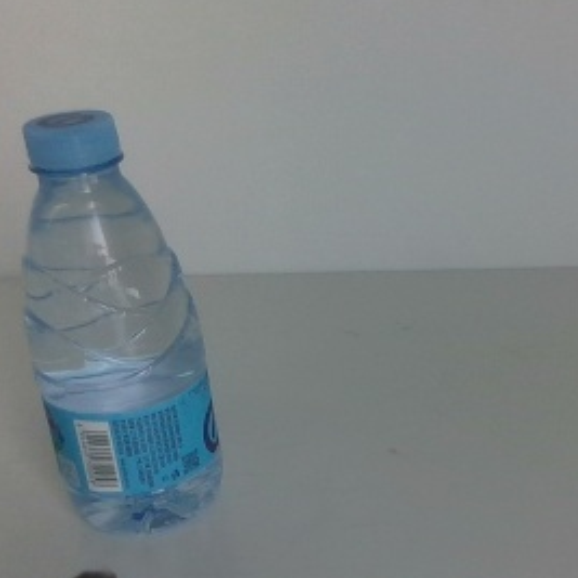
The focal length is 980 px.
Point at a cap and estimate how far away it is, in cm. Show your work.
Pixel: (68, 137)
Edges: (26, 148), (116, 135)
Size in the image = √((116 - 26)² + (148 - 135)²) = 91 px
True size ≈ 3.1 cm
Depth = focal length × true size / size in the image = 980 × 3.1 / 91 = 33.4 cm
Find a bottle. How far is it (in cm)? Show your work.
Pixel: (115, 345)
Edges: (70, 113), (153, 531)
Size in the image = √((153 - 70)² + (531 - 113)²) = 426 px
True size ≈ 16.8 cm
Depth = focal length × true size / size in the image = 980 × 16.8 / 426 = 38.6 cm
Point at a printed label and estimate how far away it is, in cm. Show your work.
Pixel: (130, 453)
Edges: (56, 455), (214, 429)
Size in the image = √((214 - 56)² + (455 - 429)²) = 160 px
True size ≈ 6.3 cm
Depth = focal length × true size / size in the image = 980 × 6.3 / 160 = 38.6 cm
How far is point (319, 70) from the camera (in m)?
0.569
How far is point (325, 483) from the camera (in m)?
0.436
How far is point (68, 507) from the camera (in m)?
0.428
